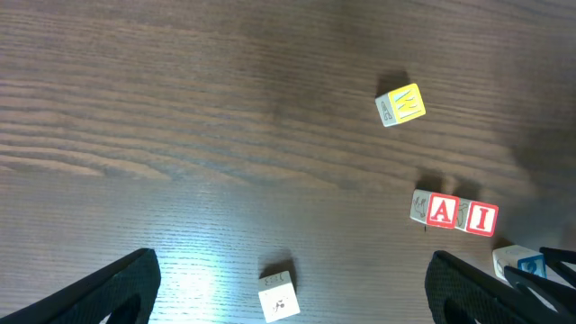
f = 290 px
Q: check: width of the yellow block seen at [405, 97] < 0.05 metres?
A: Yes
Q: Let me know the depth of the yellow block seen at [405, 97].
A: 26.3 centimetres
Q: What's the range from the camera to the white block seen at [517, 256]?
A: 28.3 centimetres
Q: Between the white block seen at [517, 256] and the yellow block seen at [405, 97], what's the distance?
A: 19.3 centimetres
